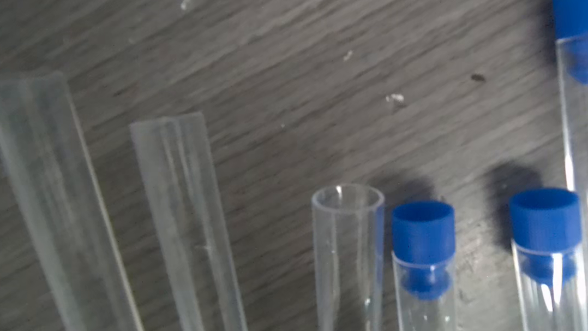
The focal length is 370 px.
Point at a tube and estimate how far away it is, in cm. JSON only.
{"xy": [34, 122], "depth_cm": 8.8}
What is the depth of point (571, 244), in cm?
8.5
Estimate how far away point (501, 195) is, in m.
0.096
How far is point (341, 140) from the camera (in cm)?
9.2
